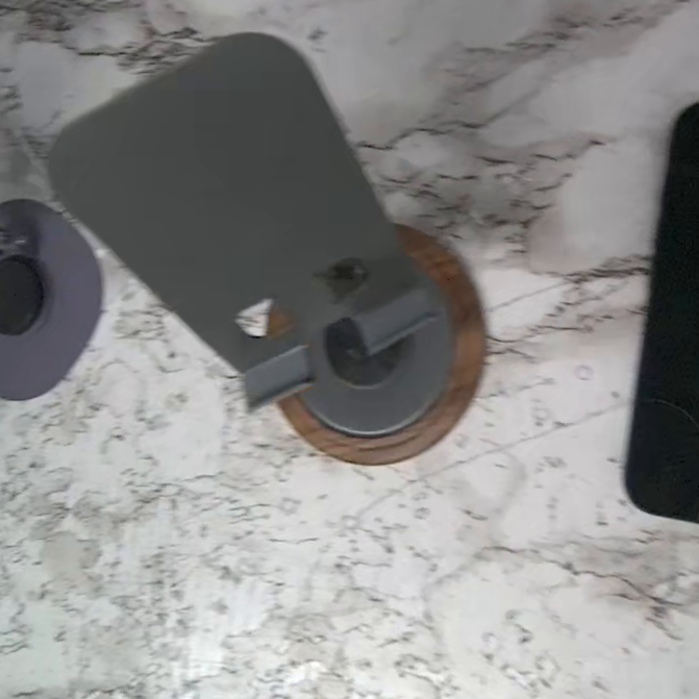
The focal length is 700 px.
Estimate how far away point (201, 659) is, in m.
0.304
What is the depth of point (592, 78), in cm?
28.6
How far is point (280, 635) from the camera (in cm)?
29.8
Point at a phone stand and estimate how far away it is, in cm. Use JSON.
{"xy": [207, 170], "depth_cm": 17.5}
